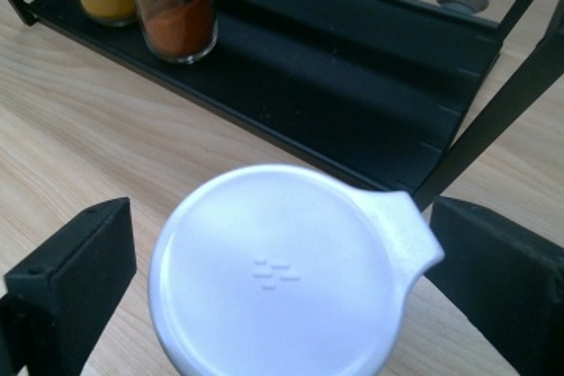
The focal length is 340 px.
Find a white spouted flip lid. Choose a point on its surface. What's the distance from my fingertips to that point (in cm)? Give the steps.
Where the fingertips would meet: at (272, 207), depth ≈ 11.2 cm
White spouted flip lid: at (293, 254), depth ≈ 8.1 cm
Ahead = object depth − fingertip depth = 8.1 − 11.2 = -3.1 cm
Right of the fingertips ≈ 0.3 cm
Down from the fingertips ≈ 0.9 cm
Straight-line distance = √(ahead² + right² + down²) = √((-3.1)² + 0.3² + 0.9²) = 3.2 cm
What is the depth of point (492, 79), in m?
0.28
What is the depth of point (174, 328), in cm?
7.4
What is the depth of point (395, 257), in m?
0.08
